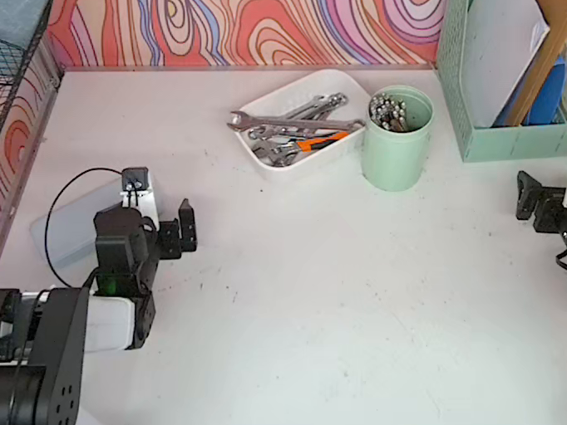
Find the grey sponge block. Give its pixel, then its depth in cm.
(17, 2), 82.5 cm
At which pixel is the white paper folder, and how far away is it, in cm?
(507, 26), 97.1 cm
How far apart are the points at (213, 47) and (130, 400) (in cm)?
66.5
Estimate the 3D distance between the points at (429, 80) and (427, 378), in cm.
57.2
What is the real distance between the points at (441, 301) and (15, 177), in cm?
78.2
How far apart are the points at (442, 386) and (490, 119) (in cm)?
44.1
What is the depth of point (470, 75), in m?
1.11
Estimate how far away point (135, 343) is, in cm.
69.5
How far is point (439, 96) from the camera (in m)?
1.19
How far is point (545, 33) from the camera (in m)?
0.90
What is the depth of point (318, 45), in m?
1.23
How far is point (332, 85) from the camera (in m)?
1.12
